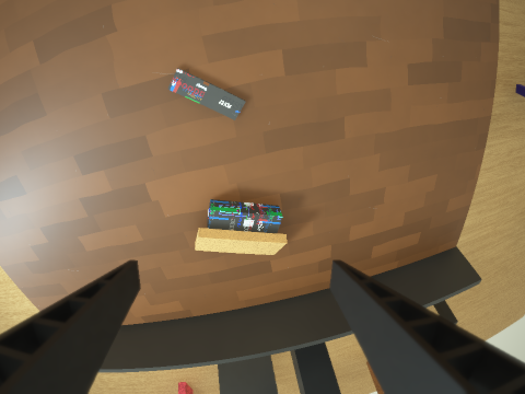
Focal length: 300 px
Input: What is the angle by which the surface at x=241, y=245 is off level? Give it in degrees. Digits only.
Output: 28
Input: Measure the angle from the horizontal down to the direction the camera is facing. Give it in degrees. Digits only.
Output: 55
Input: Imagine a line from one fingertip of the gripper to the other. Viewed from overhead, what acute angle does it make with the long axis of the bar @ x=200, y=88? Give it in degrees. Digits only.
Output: 29
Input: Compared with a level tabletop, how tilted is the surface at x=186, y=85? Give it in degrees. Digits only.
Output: 0
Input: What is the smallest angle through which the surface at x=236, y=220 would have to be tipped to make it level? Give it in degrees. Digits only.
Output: 0
